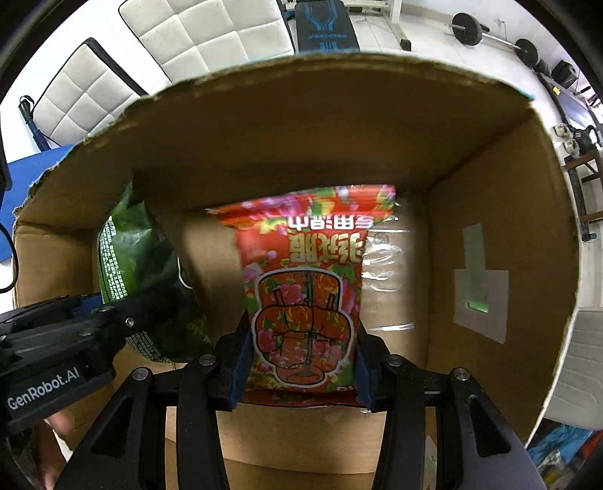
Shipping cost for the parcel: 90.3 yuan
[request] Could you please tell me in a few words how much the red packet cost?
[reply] Sorry, the photo can't show that.
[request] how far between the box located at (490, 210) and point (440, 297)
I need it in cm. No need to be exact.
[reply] 7 centimetres.
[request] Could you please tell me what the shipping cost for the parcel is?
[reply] The shipping cost for the parcel is 90.3 yuan.
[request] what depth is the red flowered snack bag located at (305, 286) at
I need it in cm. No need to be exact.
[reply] 9 centimetres.
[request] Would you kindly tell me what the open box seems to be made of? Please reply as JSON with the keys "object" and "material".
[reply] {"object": "open box", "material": "cardboard"}
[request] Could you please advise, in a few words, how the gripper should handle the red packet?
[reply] Grip gently, avoiding crushing or tearing it.
